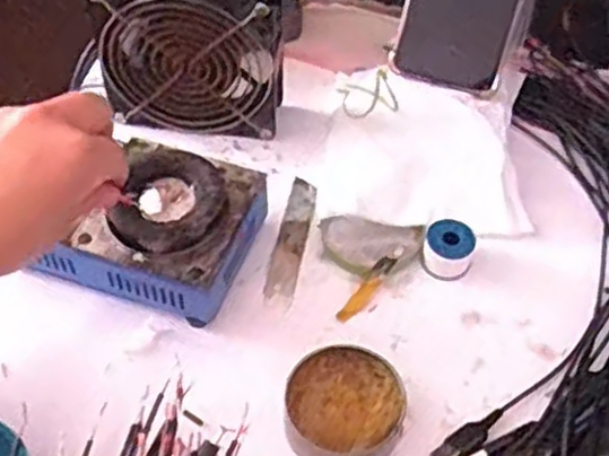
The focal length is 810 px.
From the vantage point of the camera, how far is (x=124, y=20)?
514mm

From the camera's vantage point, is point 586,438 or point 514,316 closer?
point 586,438

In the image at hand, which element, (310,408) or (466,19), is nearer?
(310,408)

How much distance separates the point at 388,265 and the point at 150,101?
0.202 meters

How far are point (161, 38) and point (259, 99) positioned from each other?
0.259 feet

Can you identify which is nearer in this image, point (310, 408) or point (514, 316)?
point (310, 408)

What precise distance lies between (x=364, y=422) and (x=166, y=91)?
0.264 metres

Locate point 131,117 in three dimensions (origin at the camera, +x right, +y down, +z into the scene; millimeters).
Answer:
(-123, -78, 580)

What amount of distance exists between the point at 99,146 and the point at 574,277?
29.6 centimetres

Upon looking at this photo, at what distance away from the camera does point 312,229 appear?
1.730ft

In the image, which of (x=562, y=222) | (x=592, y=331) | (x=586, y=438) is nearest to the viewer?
(x=586, y=438)

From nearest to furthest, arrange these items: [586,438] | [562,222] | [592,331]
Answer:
[586,438]
[592,331]
[562,222]

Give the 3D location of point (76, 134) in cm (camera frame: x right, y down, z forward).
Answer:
(-10.3, -4.2, 36.9)

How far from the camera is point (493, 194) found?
0.528 meters

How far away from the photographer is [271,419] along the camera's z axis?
1.468ft

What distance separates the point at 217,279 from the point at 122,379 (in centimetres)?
7.8

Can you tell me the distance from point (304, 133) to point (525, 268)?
182mm

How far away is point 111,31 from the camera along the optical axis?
0.521 metres

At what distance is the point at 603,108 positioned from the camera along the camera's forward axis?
0.589 m

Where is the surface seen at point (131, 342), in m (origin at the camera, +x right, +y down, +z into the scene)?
(-0.100, 0.066, 0.473)

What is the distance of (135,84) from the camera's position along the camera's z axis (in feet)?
1.807

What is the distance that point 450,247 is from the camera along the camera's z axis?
0.497 metres

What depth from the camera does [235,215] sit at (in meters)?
0.477
